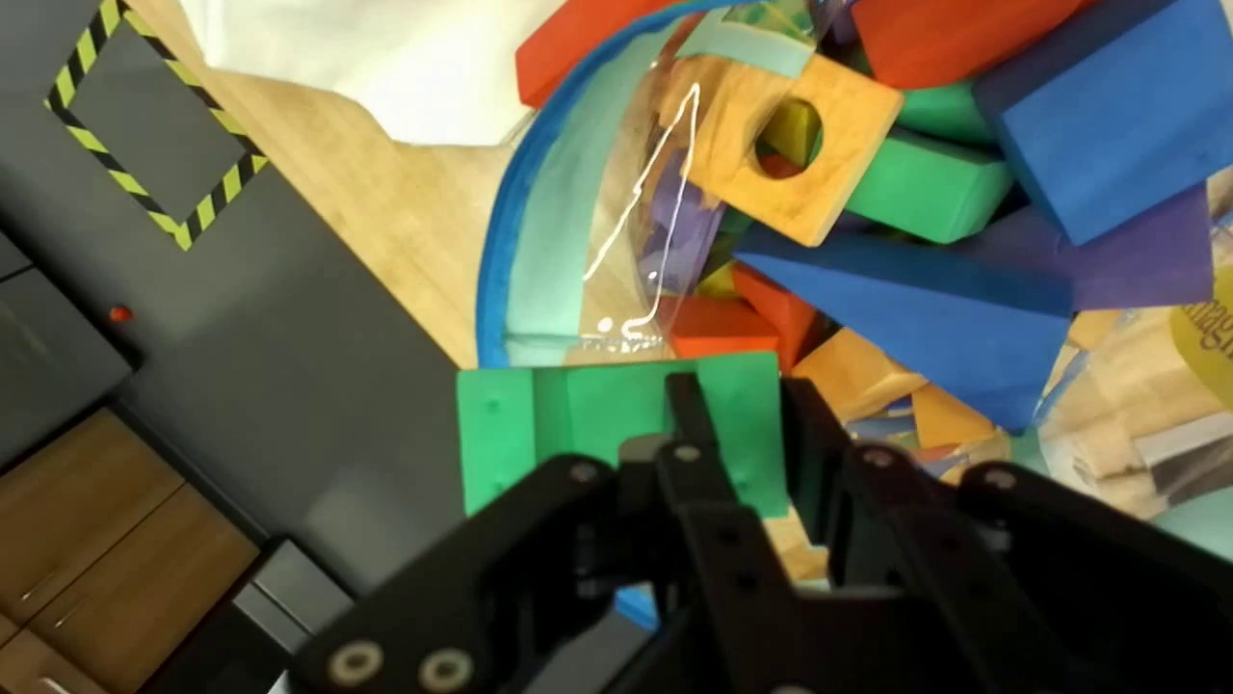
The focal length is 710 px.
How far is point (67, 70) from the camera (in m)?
1.74
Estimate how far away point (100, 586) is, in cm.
199.5
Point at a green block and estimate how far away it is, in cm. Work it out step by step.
Location: (935, 184)
Opposite edges: (915, 234), (949, 143)
Size in pixels = √((949 - 915)² + (234 - 143)²) = 97 px
Physical size ≈ 4.2 cm
Depth = focal length · physical size / size in pixels = 710 · 4.2 / 97 = 30.7 cm
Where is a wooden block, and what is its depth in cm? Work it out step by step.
Location: (798, 203)
Opposite edges: (717, 93), (861, 175)
Size in pixels = √((861 - 717)² + (175 - 93)²) = 166 px
Physical size ≈ 7.6 cm
Depth = focal length · physical size / size in pixels = 710 · 7.6 / 166 = 32.5 cm
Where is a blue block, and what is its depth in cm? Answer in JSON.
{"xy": [1106, 104], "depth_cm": 27.3}
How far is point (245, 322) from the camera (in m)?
2.04
